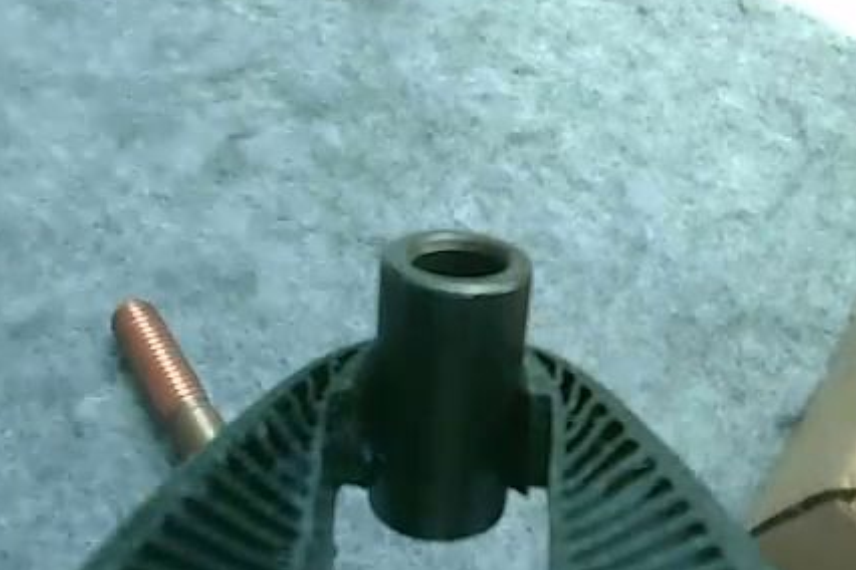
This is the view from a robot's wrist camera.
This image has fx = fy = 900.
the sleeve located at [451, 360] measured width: 21 millimeters.
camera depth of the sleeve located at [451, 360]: 107 millimeters.
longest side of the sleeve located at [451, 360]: 39 millimeters.
